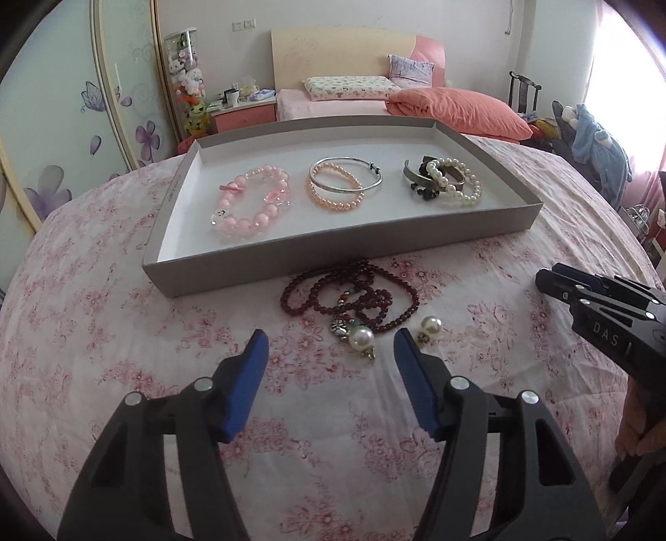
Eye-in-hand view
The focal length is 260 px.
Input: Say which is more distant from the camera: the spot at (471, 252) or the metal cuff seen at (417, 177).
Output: the metal cuff seen at (417, 177)
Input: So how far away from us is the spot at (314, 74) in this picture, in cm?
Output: 152.9 cm
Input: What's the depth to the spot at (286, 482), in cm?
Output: 8.7 cm
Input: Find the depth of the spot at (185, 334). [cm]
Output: 13.4 cm
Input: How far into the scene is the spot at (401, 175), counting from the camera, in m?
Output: 0.238 m
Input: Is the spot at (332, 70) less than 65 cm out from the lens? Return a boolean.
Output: false
